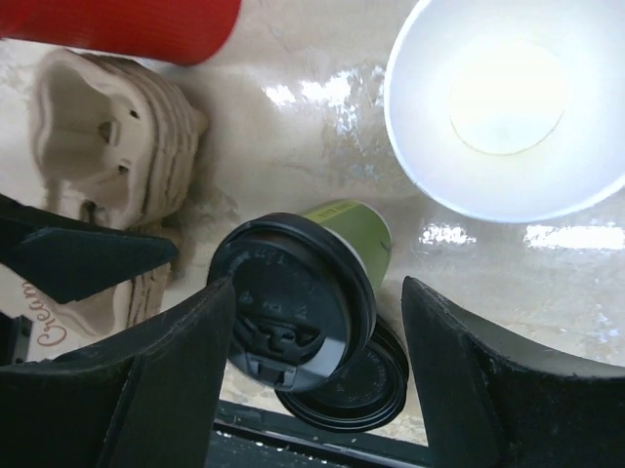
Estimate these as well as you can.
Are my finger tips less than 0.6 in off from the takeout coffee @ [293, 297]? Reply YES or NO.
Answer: NO
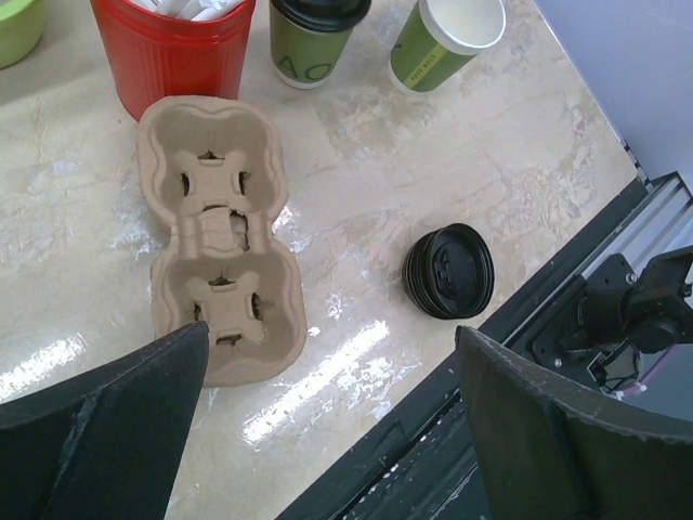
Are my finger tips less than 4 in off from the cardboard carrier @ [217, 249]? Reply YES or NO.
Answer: NO
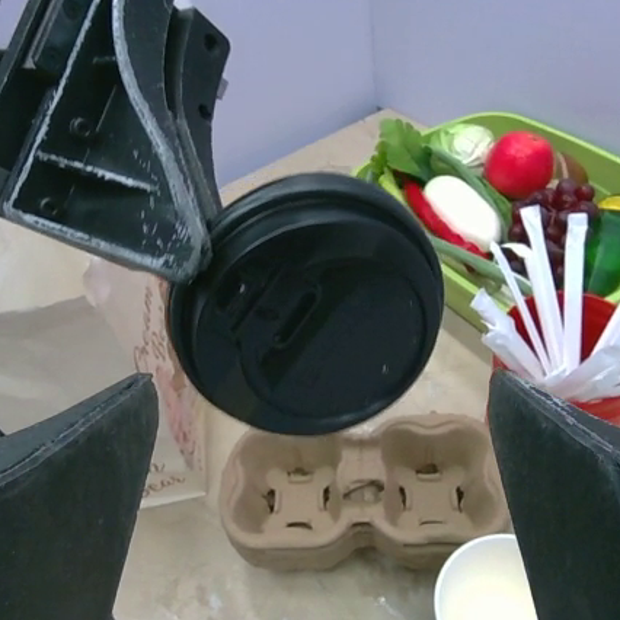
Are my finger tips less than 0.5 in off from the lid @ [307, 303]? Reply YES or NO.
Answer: NO
